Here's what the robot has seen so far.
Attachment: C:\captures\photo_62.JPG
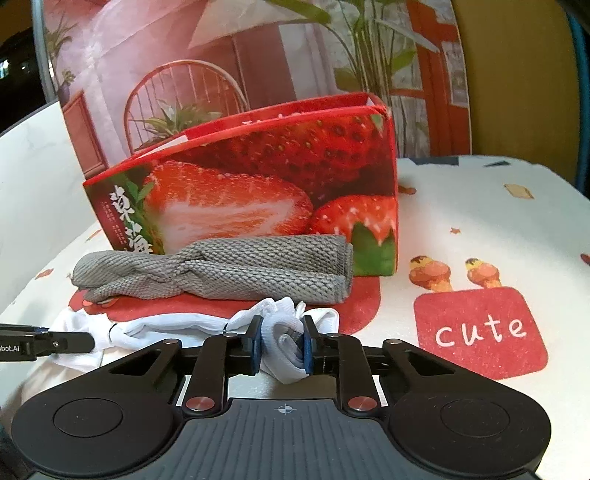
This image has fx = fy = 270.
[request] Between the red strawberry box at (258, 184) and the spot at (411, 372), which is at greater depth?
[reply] The red strawberry box at (258, 184)
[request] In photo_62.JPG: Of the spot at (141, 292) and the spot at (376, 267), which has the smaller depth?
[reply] The spot at (376, 267)
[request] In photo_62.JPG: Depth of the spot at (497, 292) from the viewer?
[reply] Around 16.6cm
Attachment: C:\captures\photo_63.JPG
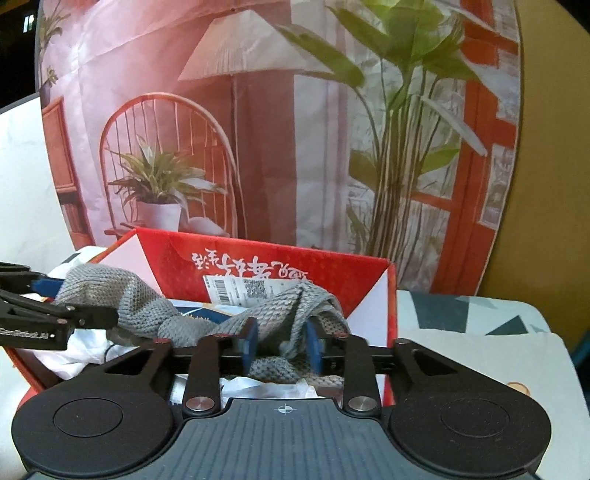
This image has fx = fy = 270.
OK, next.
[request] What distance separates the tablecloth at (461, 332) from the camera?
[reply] Around 32.2cm
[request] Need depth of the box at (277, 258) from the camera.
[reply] Around 27.9cm
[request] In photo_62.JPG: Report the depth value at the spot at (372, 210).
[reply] Around 18.4cm
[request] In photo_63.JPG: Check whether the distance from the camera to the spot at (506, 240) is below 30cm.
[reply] No
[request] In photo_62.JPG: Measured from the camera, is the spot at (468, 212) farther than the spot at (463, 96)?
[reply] No
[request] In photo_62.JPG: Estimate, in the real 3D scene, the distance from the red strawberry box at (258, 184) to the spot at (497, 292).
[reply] Around 20.3cm
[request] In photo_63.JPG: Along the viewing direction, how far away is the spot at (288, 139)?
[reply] Around 44.9cm
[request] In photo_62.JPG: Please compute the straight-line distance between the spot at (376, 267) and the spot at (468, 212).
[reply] Around 15.8cm
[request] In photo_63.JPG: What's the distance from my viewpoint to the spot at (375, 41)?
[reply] Around 31.6cm
